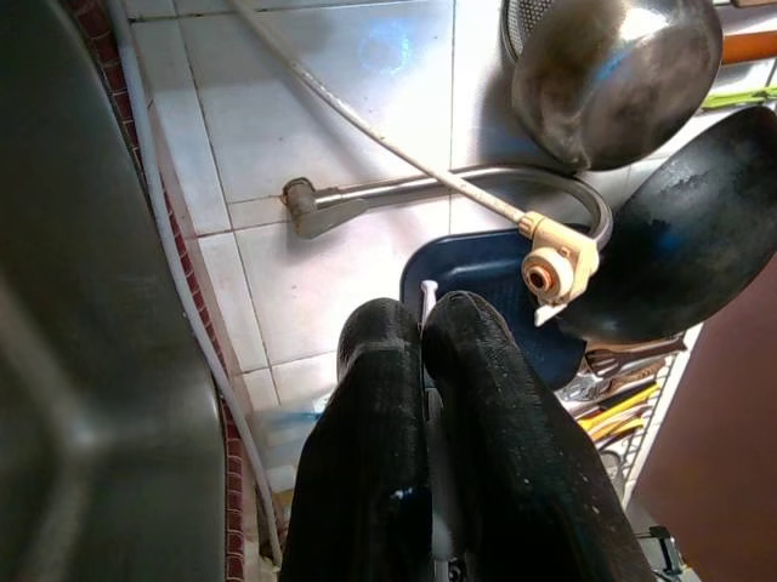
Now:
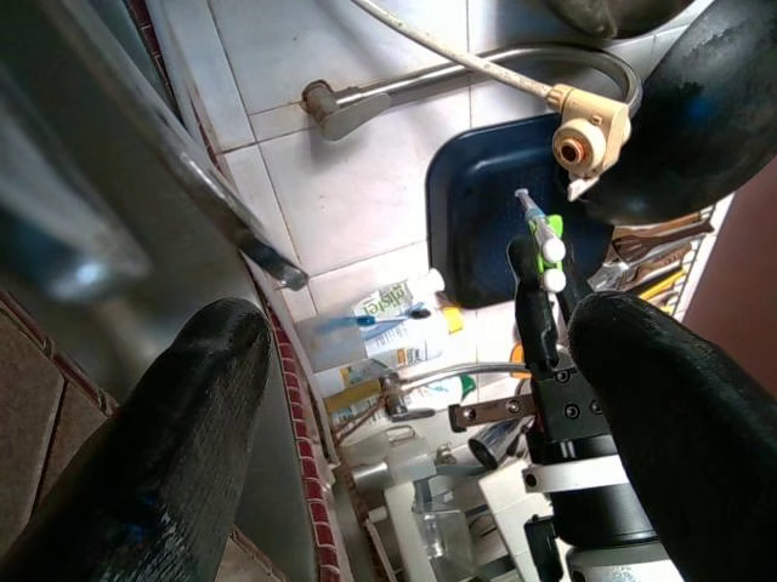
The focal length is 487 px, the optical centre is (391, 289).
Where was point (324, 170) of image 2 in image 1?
[299, 261]
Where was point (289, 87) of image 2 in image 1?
[271, 182]
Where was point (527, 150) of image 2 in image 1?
[503, 261]
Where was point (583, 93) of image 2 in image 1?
[553, 224]
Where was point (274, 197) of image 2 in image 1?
[245, 283]
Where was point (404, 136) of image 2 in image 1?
[383, 236]
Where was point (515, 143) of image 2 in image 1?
[491, 253]
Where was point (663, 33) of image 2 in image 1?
[638, 164]
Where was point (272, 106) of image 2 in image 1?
[252, 197]
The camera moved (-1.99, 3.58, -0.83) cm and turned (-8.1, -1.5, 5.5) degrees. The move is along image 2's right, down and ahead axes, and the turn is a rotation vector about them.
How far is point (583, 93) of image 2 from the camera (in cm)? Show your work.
In image 1: (553, 224)
Lens distortion: small
Corrected for the turn = (553, 224) rotated by (8.1, 1.5, -5.5) degrees = (562, 135)
Disparity in y = 135 - 93 = 42 px
Pixels from centre = 135 - 289 = -154 px
Depth = (focal length * move down - pixels from centre * move ahead) / disparity = (487 * 3.58 - (-154) * (-0.83)) / 42 = (1743.46 - 127.82) / 42 = 1615.64 / 42 = 38.5 cm
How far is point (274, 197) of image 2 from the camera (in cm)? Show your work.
In image 1: (245, 283)
Lens distortion: small
Corrected for the turn = (245, 283) rotated by (8.1, 1.5, -5.5) degrees = (254, 228)
Disparity in y = 228 - 197 = 31 px
Pixels from centre = 228 - 289 = -61 px
Depth = (focal length * move down - pixels from centre * move ahead) / disparity = (487 * 3.58 - (-61) * (-0.83)) / 31 = (1743.46 - 50.63) / 31 = 1692.83 / 31 = 54.6 cm
